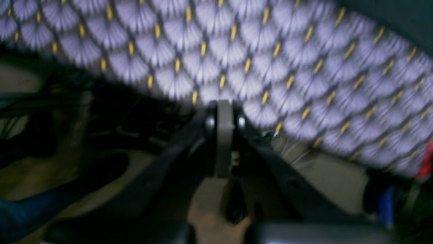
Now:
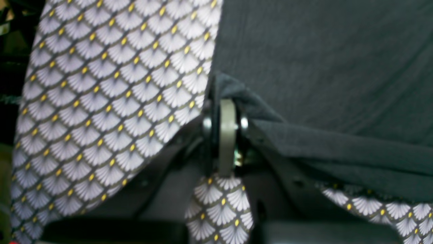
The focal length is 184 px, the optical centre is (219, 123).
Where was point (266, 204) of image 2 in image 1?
on the gripper
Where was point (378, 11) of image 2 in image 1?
out of view
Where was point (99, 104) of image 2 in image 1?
out of view
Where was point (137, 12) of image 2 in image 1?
out of view
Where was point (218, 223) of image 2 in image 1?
out of view
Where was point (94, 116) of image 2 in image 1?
out of view
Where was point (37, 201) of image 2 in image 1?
out of view
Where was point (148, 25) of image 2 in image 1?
out of view
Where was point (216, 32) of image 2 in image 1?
out of view
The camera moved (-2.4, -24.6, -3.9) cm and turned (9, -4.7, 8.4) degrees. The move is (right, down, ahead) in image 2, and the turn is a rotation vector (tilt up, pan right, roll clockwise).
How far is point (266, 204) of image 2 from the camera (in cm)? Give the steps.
Same point in image 1: it moves with the camera, so can't triangulate
Depth ~ 7.2 cm
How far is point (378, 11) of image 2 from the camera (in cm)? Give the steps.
Same point in image 1: out of view, so can't triangulate
Depth ~ 20.7 cm
